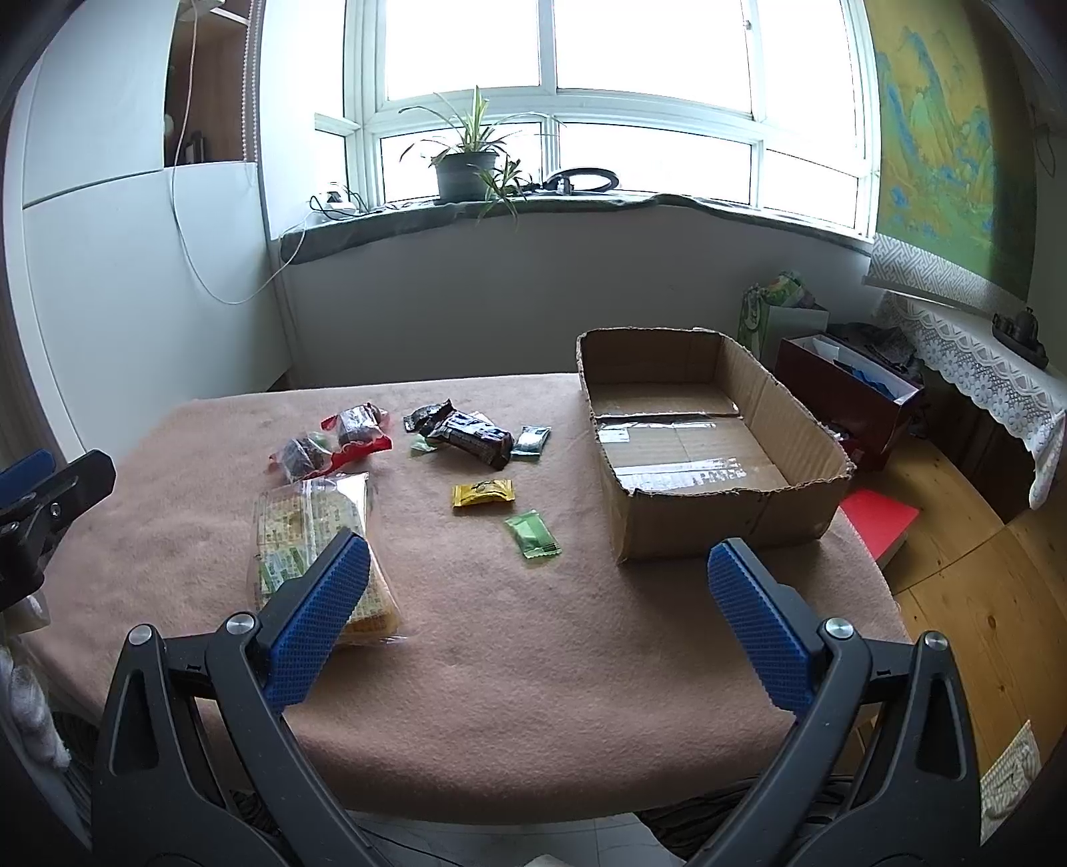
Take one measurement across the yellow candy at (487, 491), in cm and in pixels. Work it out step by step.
Actual size: about 4.7 cm
Edge pixels: (452, 496), (513, 489)
Size in pixels = sqrt((513 - 452)^2 + (496 - 489)^2) = 61 px
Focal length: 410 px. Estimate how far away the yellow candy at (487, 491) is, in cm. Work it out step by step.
Depth = focal length * actual size / size in pixels = 410 * 4.7 / 61 = 31.6 cm
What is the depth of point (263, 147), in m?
0.622
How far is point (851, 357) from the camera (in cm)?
71.2
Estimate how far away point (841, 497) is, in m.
0.213
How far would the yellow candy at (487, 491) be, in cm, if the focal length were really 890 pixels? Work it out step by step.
Depth = focal length * actual size / size in pixels = 890 * 4.7 / 61 = 68.6 cm
